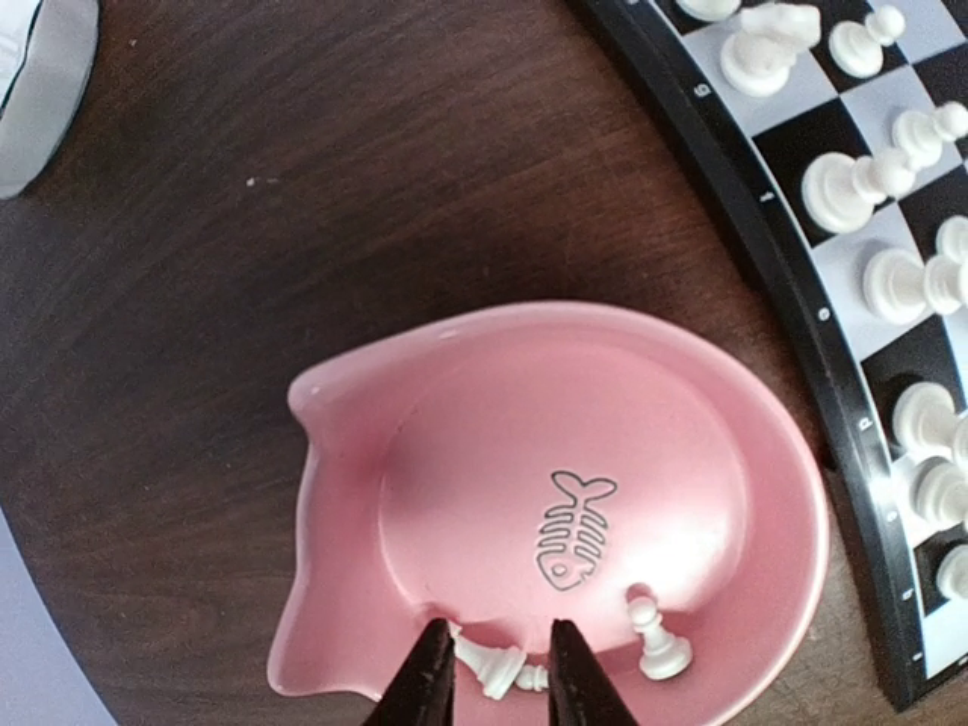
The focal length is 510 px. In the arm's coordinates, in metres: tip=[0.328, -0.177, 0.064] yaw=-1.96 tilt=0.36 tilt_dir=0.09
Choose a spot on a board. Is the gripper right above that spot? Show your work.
Board: at (747, 147)
Where the gripper would land: (531, 548)
Error right in the image ≈ 0.054 m
Error up in the image ≈ 0.108 m
Image right, in the arm's axes = (cos(yaw), sin(yaw)) = (cos(-1.96), sin(-1.96)) = (-0.379, -0.925)
Image up, in the arm's axes = (-sin(yaw), cos(yaw)) = (0.925, -0.379)
Move = error right × image right + error up × image up = 0.054 × (-0.379, -0.925) + 0.108 × (0.925, -0.379) = (0.079, -0.091) m
Target = tip + move = (0.328, -0.177) + (0.079, -0.091) = (0.407, -0.268) m
Length of the move = √(0.079² + (-0.091)²) = 0.121 m
Lined up (within 0.02 m)? 0.121 ≥ 0.02, so no
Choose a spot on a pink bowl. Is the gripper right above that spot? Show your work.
Pink bowl: at (456, 430)
Where the gripper would land: (531, 548)
Error right in the image ≈ -0.022 m
Error up in the image ≈ 0.034 m
Image right, in the arm's axes = (cos(yaw), sin(yaw)) = (cos(-1.96), sin(-1.96)) = (-0.379, -0.925)
Image up, in the arm's axes = (-sin(yaw), cos(yaw)) = (0.925, -0.379)
Move = error right × image right + error up × image up = -0.022 × (-0.379, -0.925) + 0.034 × (0.925, -0.379) = (0.040, 0.007) m
Target = tip + move = (0.328, -0.177) + (0.040, 0.007) = (0.368, -0.170) m
Length of the move = √(0.040² + 0.007²) = 0.041 m
Lined up (within 0.02 m)? 0.041 ≥ 0.02, so no
